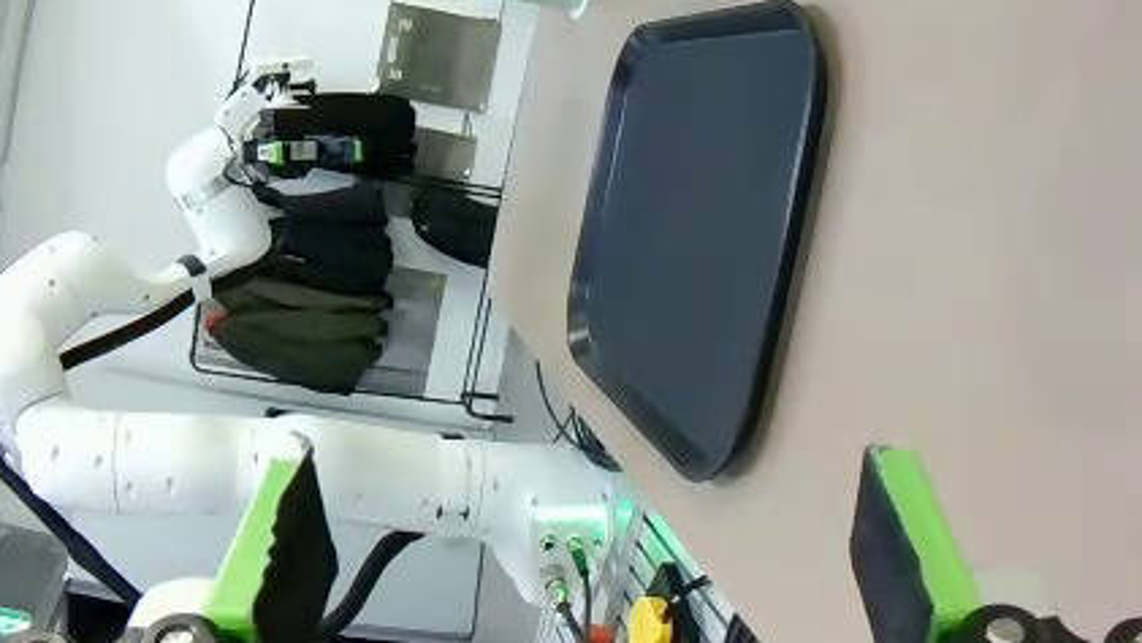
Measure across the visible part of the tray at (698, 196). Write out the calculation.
True size ≈ 26.4 cm
Edge pixels: (650, 437), (735, 9)
Apparent size = √((735 − 650)² + (437 − 9)²) = 436 px
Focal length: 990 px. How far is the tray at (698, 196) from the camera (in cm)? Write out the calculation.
Distance = focal length × true size / apparent size = 990 × 26.4 / 436 = 59.9 cm
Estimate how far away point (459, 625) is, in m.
4.523
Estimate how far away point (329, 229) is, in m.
4.086
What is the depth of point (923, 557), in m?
0.115
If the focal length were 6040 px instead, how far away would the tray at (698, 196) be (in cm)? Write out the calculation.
Distance = focal length × true size / apparent size = 6040 × 26.4 / 436 = 365.7 cm
